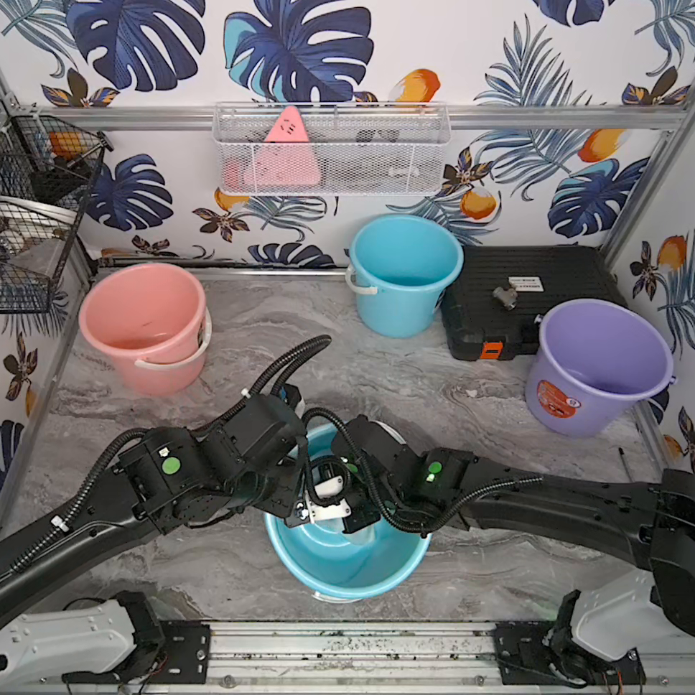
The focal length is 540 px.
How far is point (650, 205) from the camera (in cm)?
107.4
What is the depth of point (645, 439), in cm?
100.1
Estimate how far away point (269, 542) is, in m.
0.666
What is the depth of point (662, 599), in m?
0.451
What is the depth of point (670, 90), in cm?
93.1
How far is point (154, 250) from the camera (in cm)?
128.7
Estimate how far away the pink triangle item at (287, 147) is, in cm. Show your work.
Opposite edges: (287, 107), (287, 187)
Real span: about 13.3 cm
Span in pixels = 187 - 107 = 80 px
Distance from the camera = focal length * real span / span in pixels = 540 * 13.3 / 80 = 89.8 cm
